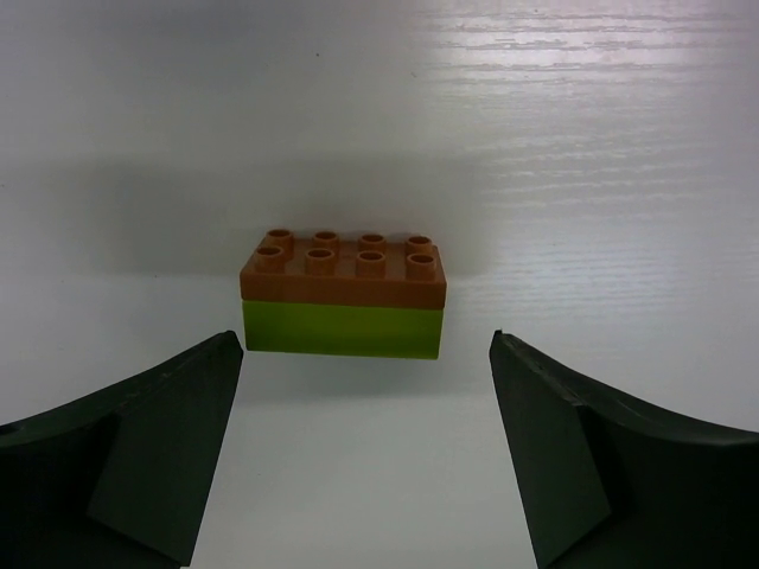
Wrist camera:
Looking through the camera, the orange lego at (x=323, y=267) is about 5.7 in away.
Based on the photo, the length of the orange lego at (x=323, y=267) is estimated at 2.5 in.
